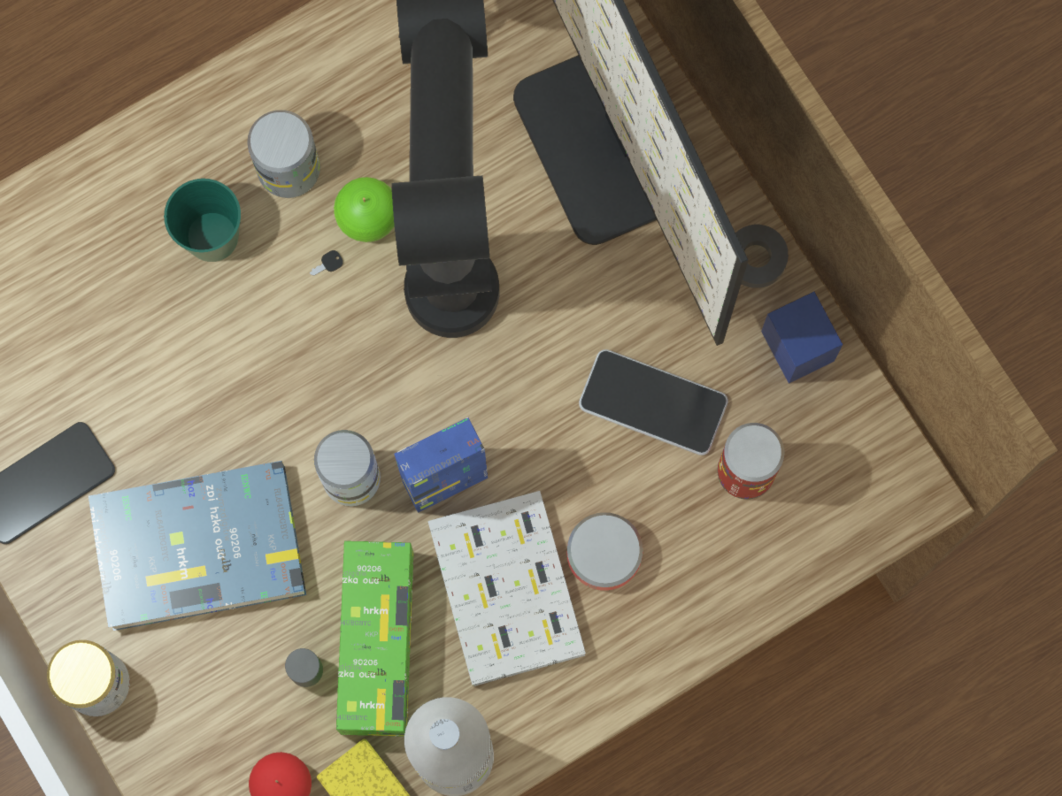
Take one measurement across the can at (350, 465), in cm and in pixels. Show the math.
Real span ≈ 6.4 cm
Opposite edges: (321, 480), (374, 454)
Span in pixels = √((374 - 321)² + (480 - 454)²) = 59 px
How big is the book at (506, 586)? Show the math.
Real span ≈ 19.2 cm
Opposite edges: (484, 506), (529, 670)
Span in pixels = √((529 - 484)² + (670 - 506)²) = 170 px
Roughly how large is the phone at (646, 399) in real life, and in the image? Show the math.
Real span ≈ 15.8 cm
Opposite edges: (588, 378), (718, 426)
Span in pixels = √((718 - 588)² + (426 - 378)²) = 139 px
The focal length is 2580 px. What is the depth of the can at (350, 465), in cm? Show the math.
Distance = focal length · real span / span in pixels = 2580 · 6.4 / 59 = 279.9 cm
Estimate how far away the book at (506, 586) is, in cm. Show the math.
Distance = focal length · real span / span in pixels = 2580 · 19.2 / 170 = 291.4 cm
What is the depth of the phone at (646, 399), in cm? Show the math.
Distance = focal length · real span / span in pixels = 2580 · 15.8 / 139 = 293.3 cm
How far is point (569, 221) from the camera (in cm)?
300.3
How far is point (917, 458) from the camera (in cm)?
294.9
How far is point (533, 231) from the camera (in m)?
3.006
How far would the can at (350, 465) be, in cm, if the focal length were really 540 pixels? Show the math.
Distance = focal length · real span / span in pixels = 540 · 6.4 / 59 = 58.6 cm
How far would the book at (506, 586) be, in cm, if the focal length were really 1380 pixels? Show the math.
Distance = focal length · real span / span in pixels = 1380 · 19.2 / 170 = 155.9 cm
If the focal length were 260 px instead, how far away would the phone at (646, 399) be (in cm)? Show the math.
Distance = focal length · real span / span in pixels = 260 · 15.8 / 139 = 29.6 cm
